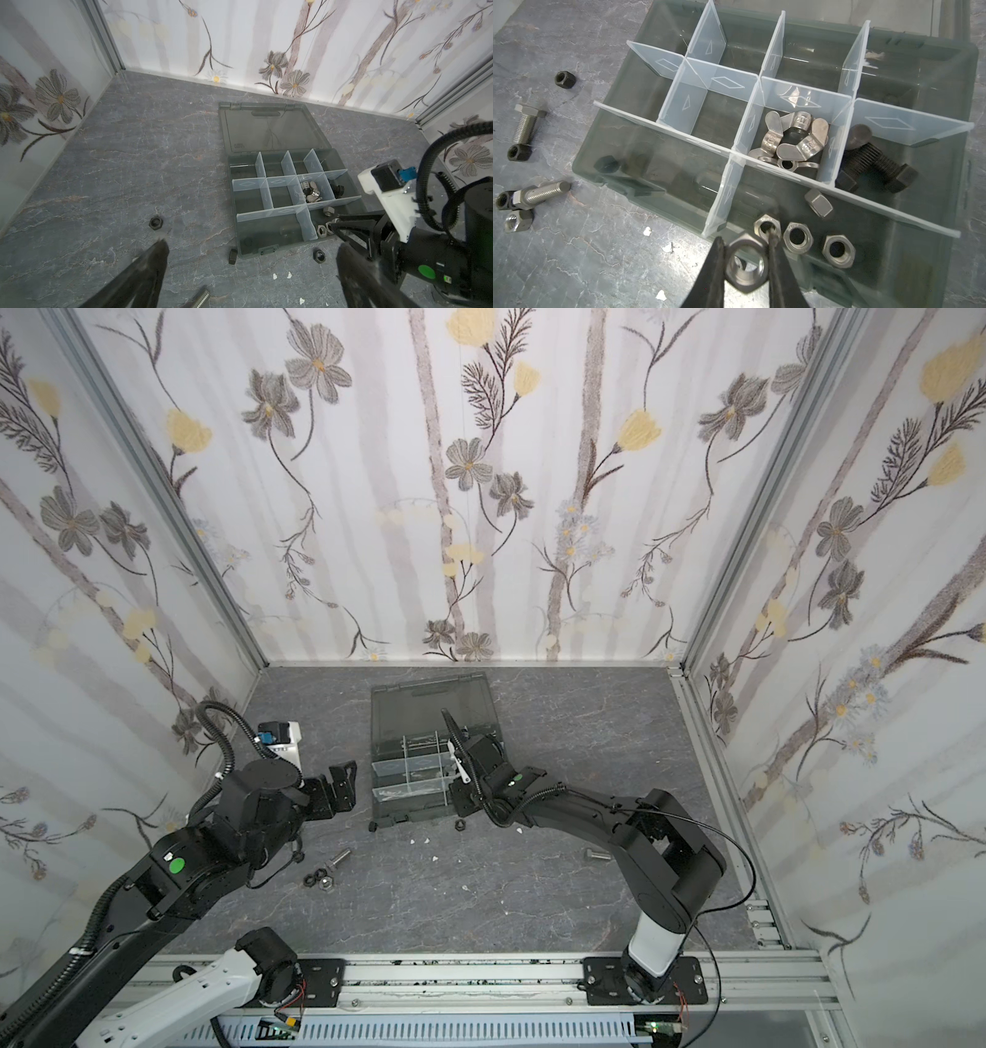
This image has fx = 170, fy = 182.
- viewer distance to the spot at <915, 277> (cm): 12
- the spot at <794, 94> camera range (cm): 15
- proximity winner the dark grey organizer box at <933, 61> vs the spot at <951, 12>: dark grey organizer box at <933, 61>
- depth reading for the spot at <846, 259> (cm): 14
- real distance the spot at <951, 12> to the dark grey organizer box at <933, 61> (cm): 10
- depth reading for the spot at <592, 30> (cm): 27
- spatial distance the spot at <915, 277> to the spot at <846, 259> (cm): 4
- the spot at <634, 34> vs the spot at <779, 192> nearer: spot at <779, 192>
